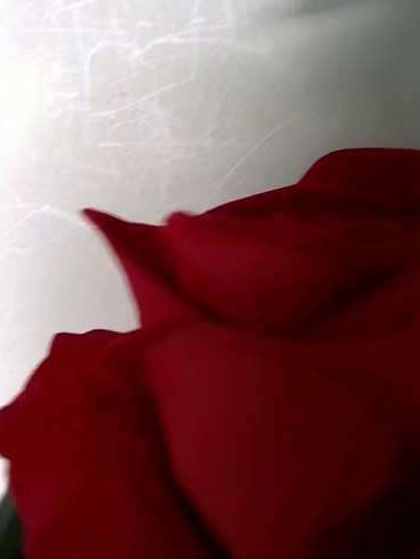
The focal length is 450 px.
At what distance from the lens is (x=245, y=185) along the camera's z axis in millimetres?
98

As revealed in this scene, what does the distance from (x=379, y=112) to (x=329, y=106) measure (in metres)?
0.010

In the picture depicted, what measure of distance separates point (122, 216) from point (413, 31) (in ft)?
0.240

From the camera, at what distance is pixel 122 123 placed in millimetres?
100

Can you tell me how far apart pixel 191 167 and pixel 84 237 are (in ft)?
0.098

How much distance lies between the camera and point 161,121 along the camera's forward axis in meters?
0.098

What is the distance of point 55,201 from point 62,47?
34 mm

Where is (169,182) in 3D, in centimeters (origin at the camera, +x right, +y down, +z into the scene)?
(-0.9, -2.2, 10.0)

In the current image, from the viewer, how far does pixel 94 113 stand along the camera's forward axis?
0.329 feet

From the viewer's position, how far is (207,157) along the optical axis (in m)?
0.098

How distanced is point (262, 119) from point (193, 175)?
0.063ft

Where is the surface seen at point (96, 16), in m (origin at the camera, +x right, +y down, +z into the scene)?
(-0.025, -0.058, 0.096)

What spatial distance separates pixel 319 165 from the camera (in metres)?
0.094

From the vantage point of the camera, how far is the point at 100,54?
0.321 feet

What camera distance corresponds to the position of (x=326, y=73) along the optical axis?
9.2 cm

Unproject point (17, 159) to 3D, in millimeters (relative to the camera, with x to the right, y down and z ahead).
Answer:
(-45, -28, 105)

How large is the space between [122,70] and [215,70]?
0.068 feet

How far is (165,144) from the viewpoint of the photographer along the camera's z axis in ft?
0.325
